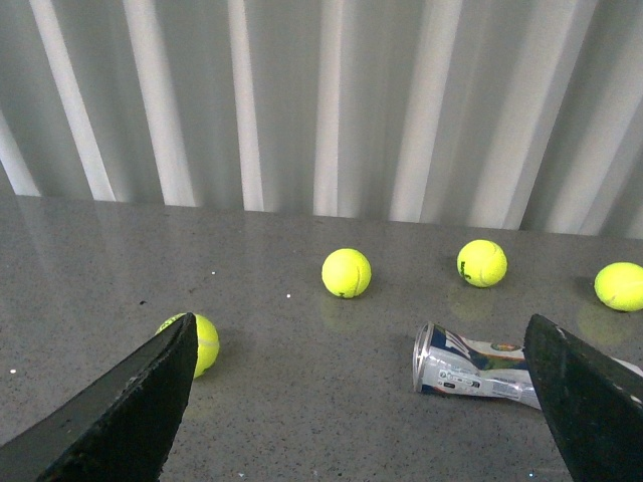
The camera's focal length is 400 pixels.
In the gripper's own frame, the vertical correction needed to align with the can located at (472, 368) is 23 centimeters down.
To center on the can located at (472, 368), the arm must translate right.
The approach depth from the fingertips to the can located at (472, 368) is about 20 centimeters.
